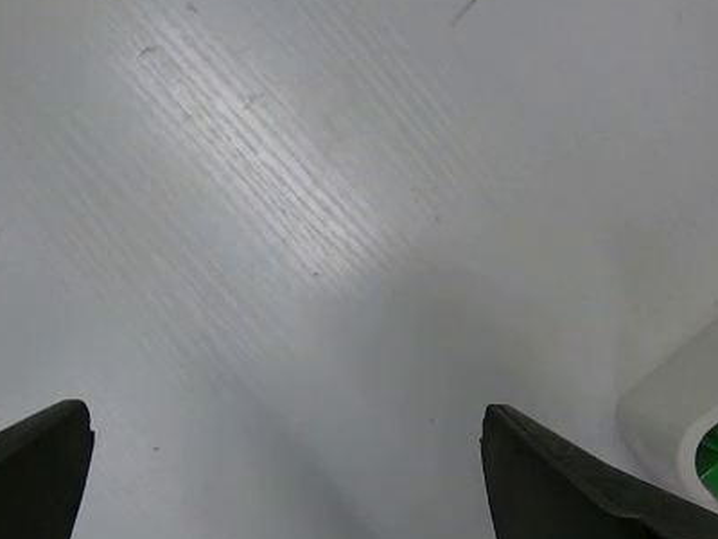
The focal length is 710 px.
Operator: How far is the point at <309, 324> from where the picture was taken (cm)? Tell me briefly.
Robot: Relative to the camera, the point at <309, 324> sits at a depth of 29.9 cm.
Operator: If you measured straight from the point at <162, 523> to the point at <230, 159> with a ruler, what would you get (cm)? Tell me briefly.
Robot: The real-world distance between the point at <162, 523> and the point at <230, 159> is approximately 16.2 cm.
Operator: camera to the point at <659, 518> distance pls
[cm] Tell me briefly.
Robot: The estimated depth of the point at <659, 518> from the camera is 8.5 cm.
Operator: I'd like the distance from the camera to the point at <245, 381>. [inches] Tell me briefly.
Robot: The point at <245, 381> sits 11.8 in from the camera.
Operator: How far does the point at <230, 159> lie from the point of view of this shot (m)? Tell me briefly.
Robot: The camera sees the point at <230, 159> at a depth of 0.301 m.
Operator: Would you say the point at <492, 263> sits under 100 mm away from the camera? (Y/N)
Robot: N
